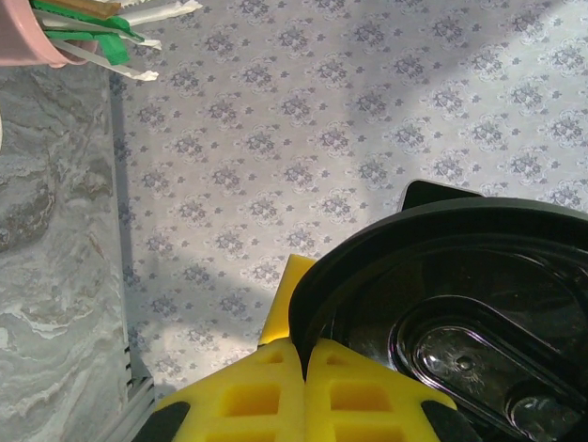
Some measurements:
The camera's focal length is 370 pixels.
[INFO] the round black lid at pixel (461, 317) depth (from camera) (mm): 91
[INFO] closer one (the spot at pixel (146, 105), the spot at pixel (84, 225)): spot at pixel (84, 225)
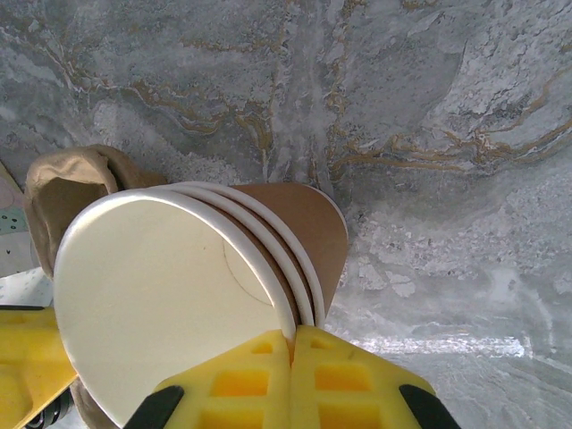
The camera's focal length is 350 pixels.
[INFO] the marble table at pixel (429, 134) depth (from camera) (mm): 166
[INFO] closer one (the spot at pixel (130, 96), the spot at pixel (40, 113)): spot at pixel (130, 96)
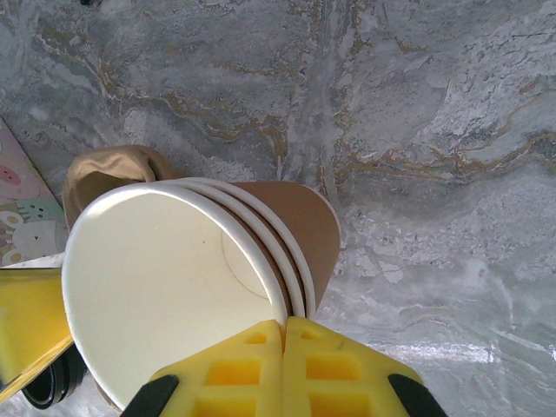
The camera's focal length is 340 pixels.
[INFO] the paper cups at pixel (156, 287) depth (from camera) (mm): 150
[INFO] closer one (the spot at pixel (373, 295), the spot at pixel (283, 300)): spot at pixel (283, 300)
